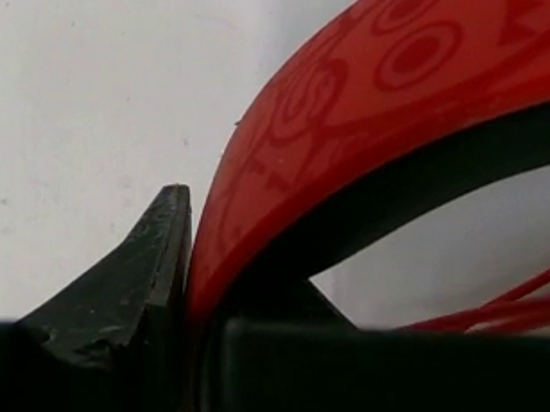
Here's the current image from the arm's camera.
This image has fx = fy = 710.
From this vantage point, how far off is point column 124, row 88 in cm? 22.8 centimetres.
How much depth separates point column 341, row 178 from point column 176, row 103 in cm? 14.9 centimetres.
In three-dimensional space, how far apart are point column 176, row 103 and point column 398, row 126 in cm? 16.1 centimetres.
